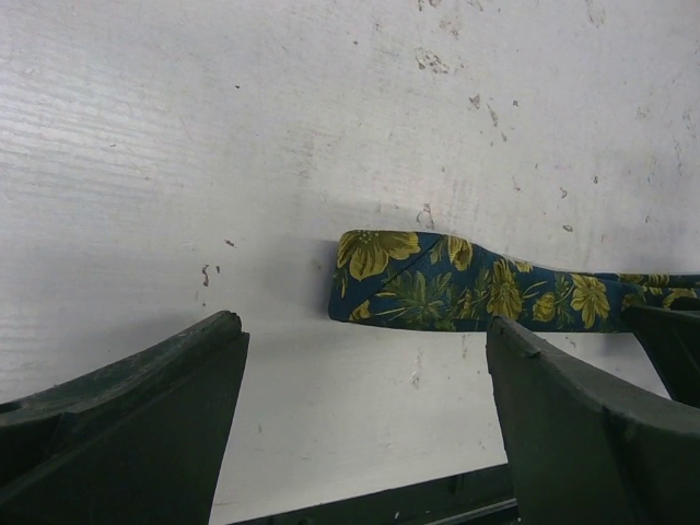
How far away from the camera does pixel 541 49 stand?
283mm

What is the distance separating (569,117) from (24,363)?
0.315 meters

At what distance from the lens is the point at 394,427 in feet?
0.818

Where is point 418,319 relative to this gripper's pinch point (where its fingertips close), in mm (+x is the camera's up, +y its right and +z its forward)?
(-8, 27, 66)

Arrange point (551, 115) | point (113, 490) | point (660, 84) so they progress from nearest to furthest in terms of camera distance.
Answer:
point (113, 490)
point (551, 115)
point (660, 84)

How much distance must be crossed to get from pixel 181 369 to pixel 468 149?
205 millimetres

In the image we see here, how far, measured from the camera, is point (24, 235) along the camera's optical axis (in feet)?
0.538

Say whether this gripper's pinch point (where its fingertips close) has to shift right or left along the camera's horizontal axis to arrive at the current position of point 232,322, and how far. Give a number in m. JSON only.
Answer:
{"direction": "left", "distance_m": 0.038}

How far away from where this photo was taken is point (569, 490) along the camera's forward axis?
0.080 metres

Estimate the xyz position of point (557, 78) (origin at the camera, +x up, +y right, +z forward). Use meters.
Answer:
(0.117, 0.131, 0.292)

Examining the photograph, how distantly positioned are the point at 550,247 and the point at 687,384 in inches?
4.63

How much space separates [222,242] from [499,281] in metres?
0.143

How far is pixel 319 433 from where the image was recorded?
227 millimetres

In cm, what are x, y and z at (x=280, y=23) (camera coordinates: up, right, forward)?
(10.1, -2.9, 20.2)

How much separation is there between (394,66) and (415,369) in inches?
6.12

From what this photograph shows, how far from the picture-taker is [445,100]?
0.248 meters

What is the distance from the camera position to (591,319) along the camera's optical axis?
0.985 feet

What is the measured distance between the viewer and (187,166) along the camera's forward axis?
7.40 inches

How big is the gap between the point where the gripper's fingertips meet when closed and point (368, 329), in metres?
0.088

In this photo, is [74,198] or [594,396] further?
[74,198]

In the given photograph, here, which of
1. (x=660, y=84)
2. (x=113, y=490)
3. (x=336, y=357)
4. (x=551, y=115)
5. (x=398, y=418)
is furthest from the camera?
(x=660, y=84)

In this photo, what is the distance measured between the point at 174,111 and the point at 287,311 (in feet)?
0.305

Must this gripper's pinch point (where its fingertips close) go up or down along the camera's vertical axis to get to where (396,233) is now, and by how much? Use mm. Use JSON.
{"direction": "up", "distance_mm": 32}

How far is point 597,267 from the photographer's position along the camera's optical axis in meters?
0.330

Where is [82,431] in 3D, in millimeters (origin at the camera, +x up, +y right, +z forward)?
(-25, -39, 72)

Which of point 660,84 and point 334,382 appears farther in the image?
point 660,84
